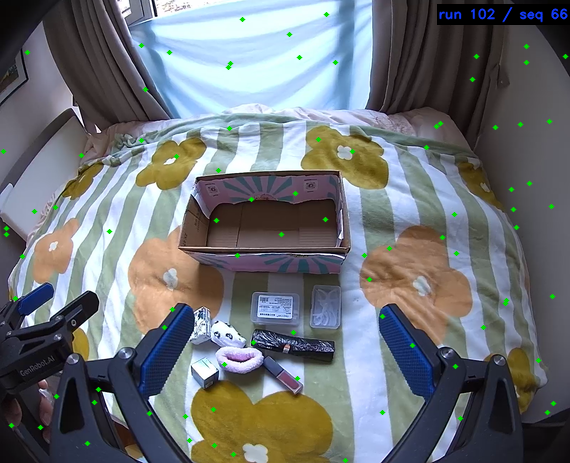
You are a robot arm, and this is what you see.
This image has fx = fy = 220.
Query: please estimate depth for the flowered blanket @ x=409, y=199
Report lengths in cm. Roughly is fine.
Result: 45 centimeters
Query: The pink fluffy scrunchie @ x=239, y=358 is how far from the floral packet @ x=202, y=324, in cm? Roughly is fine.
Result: 9 centimeters
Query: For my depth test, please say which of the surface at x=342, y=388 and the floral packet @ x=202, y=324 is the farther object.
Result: The floral packet @ x=202, y=324
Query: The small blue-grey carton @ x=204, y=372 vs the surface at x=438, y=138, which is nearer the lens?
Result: The small blue-grey carton @ x=204, y=372
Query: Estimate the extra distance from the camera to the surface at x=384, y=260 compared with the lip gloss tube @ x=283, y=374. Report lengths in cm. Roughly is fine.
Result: 11 centimeters
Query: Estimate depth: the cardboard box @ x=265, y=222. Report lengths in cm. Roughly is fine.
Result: 49 centimeters
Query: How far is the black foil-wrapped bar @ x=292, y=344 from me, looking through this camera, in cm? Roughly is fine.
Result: 35 centimeters
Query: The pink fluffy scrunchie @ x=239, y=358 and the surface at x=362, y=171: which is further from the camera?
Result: The surface at x=362, y=171
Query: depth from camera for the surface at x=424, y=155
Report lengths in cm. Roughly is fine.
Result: 57 centimeters
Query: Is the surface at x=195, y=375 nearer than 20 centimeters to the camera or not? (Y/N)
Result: N
